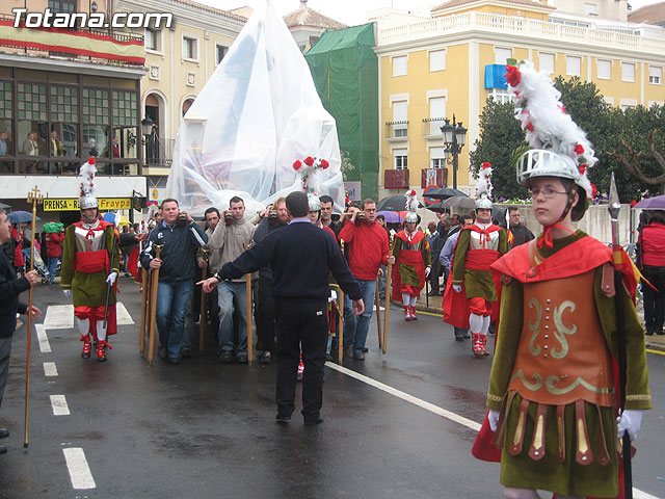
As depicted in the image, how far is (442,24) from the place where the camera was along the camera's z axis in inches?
2058

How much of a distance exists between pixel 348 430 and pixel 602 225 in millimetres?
26499

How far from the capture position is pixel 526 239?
13.9m

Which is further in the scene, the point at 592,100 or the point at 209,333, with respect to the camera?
the point at 592,100

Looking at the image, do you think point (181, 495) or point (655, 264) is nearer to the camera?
point (181, 495)

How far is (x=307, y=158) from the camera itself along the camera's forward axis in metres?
11.4

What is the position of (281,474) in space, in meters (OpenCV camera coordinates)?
(-0.35, 1.55, 5.86)

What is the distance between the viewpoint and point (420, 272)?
14875 millimetres

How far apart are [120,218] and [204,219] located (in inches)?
463

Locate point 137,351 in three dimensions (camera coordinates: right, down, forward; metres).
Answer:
(-2.52, 1.33, 11.05)

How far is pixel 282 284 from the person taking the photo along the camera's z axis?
725 cm

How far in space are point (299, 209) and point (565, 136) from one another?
11.2ft

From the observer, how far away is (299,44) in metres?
62.2

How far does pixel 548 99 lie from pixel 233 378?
19.0 ft

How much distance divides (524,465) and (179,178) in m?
9.58

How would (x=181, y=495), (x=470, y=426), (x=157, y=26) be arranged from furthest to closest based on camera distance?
(x=157, y=26) → (x=470, y=426) → (x=181, y=495)

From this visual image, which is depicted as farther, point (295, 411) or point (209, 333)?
point (209, 333)

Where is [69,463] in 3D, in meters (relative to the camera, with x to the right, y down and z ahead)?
(-1.89, 1.54, 6.14)

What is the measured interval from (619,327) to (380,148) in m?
52.3

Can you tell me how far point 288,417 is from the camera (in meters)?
7.25

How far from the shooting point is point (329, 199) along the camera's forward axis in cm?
1147

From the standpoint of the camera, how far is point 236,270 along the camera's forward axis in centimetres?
719

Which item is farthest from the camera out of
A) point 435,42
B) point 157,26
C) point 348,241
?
point 435,42
